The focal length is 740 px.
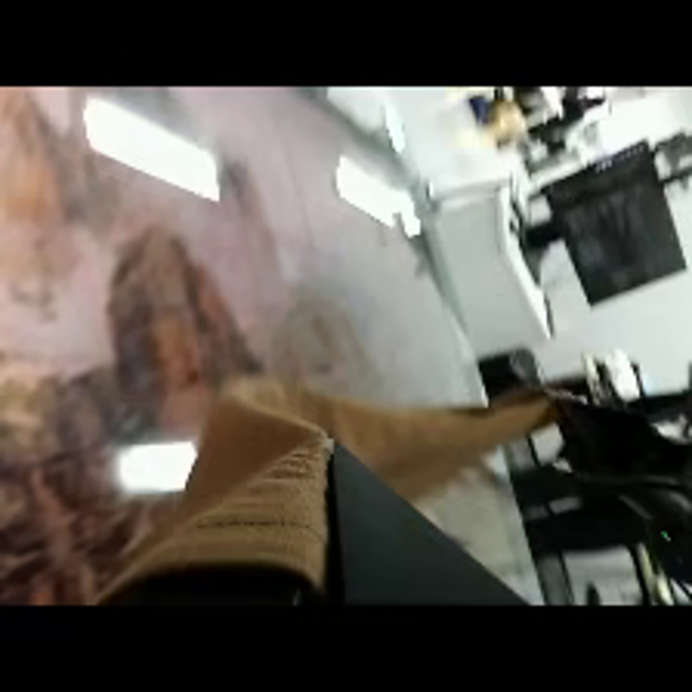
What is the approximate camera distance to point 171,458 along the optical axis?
0.501 meters

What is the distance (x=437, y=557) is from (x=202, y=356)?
478 millimetres

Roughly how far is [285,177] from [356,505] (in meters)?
0.719

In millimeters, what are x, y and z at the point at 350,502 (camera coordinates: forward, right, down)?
(130, 5, 25)

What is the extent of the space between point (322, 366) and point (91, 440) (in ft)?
1.132

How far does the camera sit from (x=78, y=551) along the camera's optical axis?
138 millimetres

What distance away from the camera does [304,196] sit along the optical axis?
0.840 metres

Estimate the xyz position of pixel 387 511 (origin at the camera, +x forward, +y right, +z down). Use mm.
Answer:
(127, 11, 26)

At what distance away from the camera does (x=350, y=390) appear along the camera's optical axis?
801 millimetres

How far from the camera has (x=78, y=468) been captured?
14.0 centimetres

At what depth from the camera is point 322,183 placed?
0.897 metres

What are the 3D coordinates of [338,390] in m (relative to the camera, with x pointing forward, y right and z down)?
(0.772, 0.016, 0.035)

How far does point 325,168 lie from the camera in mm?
923

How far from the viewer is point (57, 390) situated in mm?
436

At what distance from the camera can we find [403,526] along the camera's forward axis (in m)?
0.122

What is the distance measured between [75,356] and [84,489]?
0.339m

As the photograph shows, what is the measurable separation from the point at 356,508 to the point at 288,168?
74.1 centimetres
